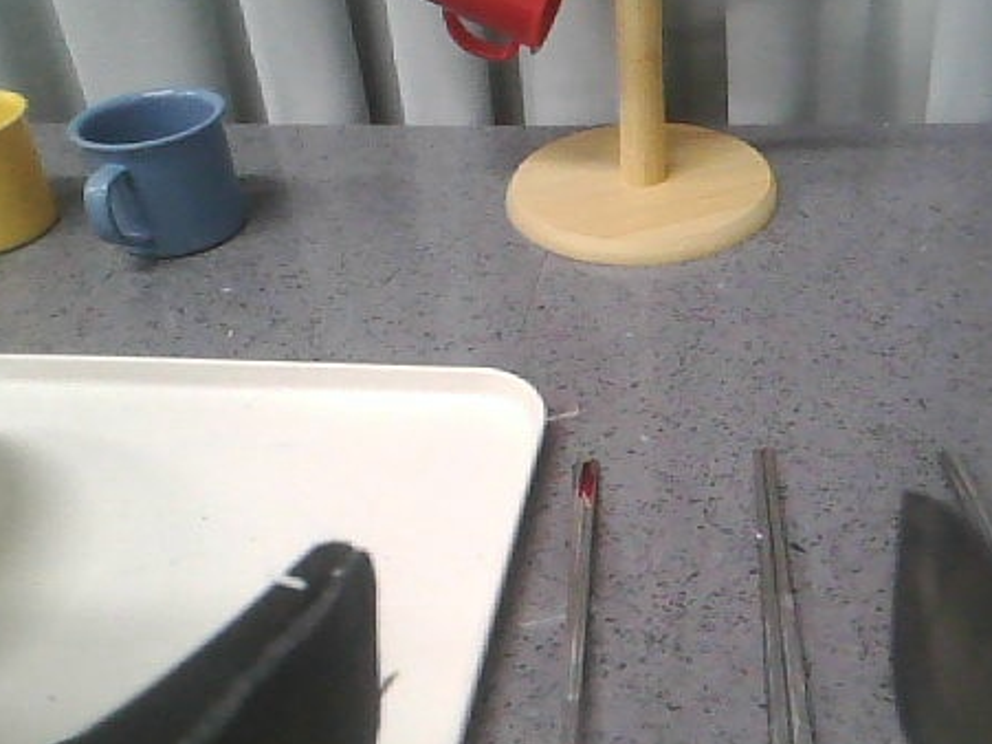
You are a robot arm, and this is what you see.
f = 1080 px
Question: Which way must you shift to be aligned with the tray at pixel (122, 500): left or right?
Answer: left

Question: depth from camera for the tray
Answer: 411 mm

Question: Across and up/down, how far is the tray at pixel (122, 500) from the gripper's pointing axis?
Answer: left by 193 mm and down by 139 mm

